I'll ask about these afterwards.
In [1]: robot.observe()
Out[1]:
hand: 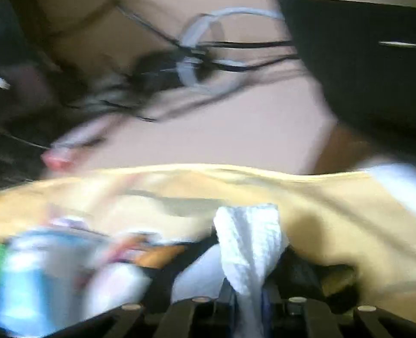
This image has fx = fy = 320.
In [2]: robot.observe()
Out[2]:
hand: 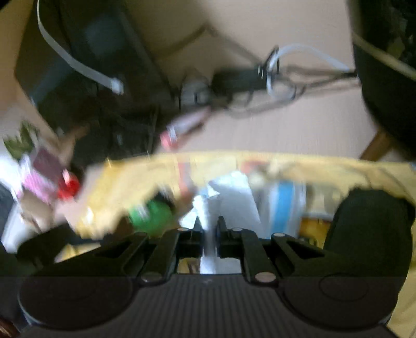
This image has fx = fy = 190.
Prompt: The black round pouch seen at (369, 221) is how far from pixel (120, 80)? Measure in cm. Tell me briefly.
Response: Somewhere around 42.1 cm.

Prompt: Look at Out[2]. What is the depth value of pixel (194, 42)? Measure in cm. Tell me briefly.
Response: Around 34.9 cm.

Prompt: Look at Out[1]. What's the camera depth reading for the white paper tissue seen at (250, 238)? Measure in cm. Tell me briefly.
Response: Looks like 13.9 cm.

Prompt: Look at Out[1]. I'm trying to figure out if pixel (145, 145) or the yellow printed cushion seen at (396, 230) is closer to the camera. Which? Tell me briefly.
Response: Pretty sure it's the yellow printed cushion seen at (396, 230).

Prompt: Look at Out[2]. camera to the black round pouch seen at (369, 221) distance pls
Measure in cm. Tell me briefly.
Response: Close to 13.3 cm.

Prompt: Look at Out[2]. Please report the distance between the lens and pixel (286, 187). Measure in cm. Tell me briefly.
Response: The camera is 18.6 cm from pixel (286, 187).

